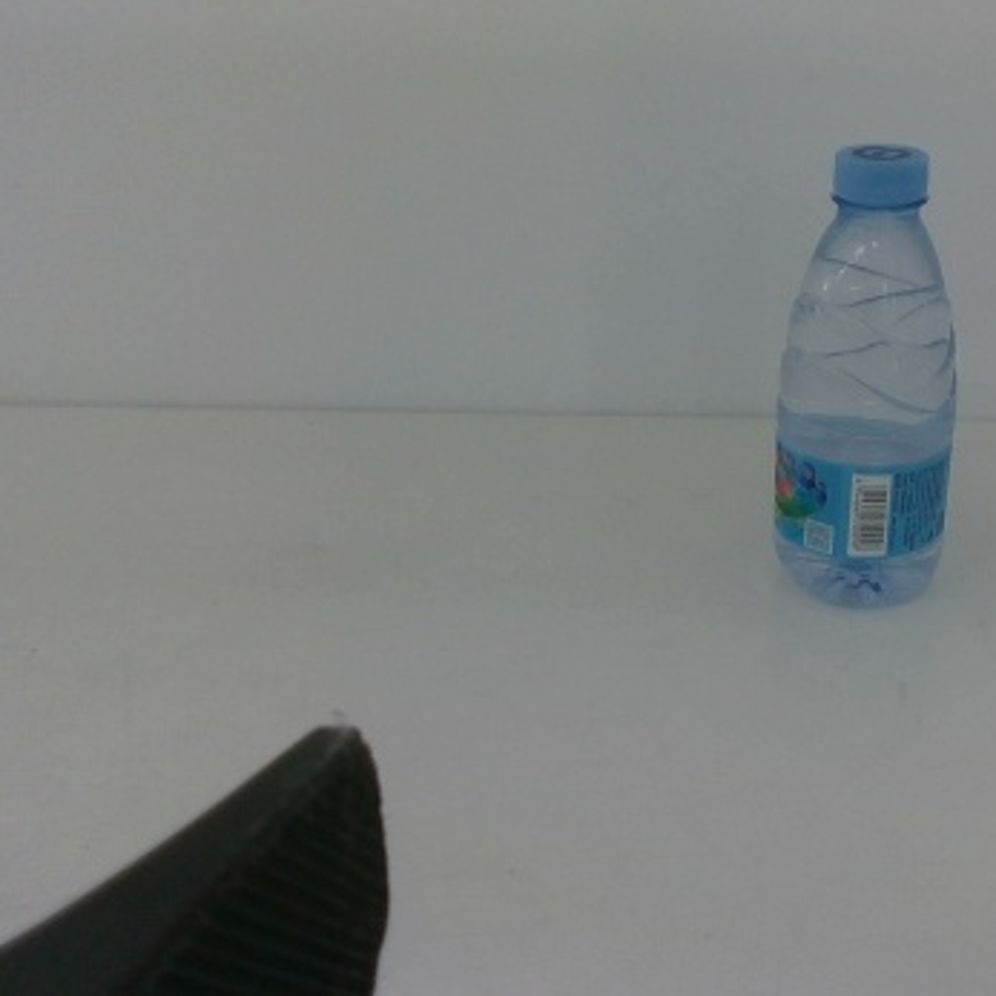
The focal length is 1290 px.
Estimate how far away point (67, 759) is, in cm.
40.3
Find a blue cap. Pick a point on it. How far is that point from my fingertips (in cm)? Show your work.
Where the fingertips would meet: pixel (772, 836), depth ≈ 11.9 cm
Blue cap: pixel (879, 173), depth ≈ 42.4 cm
Forward = object depth - fingertip depth = 42.4 - 11.9 = 30.5 cm
Right of the fingertips ≈ 5.4 cm
Down from the fingertips ≈ -13.4 cm
Total distance = √(forward² + right² + down²) = √(30.5² + 5.4² + (-13.4)²) = 33.7 cm
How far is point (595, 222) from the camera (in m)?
0.601
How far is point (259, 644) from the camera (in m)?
0.462
